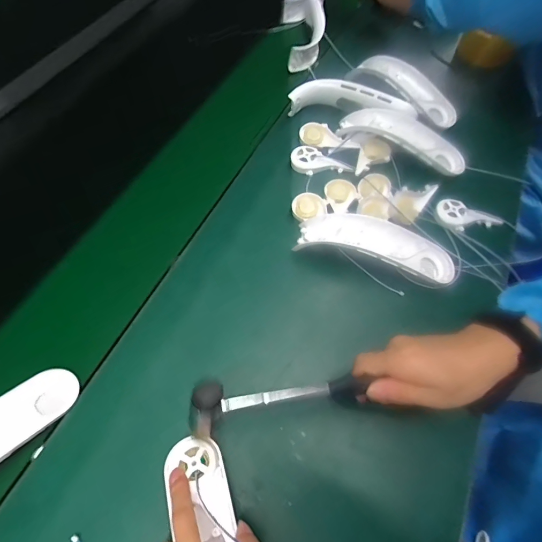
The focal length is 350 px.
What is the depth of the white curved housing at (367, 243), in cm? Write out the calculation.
Endpoints: (299, 225), (454, 266)
Physical size ≈ 19.8 cm
Apparent size = √((454 − 299)² + (266 − 225)²) = 160 px
Depth = focal length × physical size ÷ apparent size = 350 × 19.8 ÷ 160 = 43.3 cm
